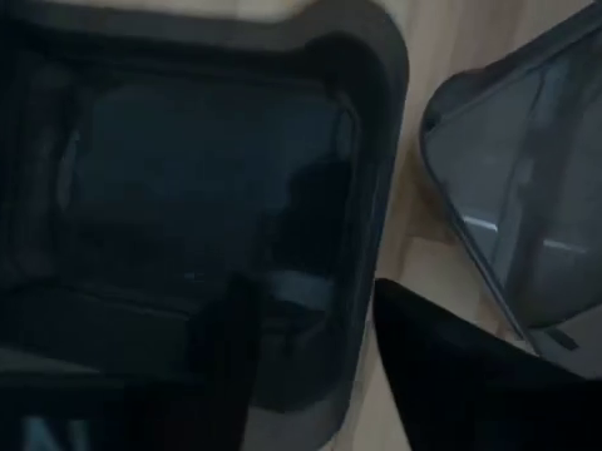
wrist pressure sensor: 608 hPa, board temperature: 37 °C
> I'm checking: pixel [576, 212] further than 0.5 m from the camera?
no
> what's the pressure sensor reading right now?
the pressure sensor reads 608 hPa.
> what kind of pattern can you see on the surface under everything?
wood grain
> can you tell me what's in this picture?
a dim, blurry view of a dark rectangular bin and a greyish see-through container on a wooden surface, with dark gripper parts at the bottom.
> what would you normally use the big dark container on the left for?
it's normally used for holding or storing things.
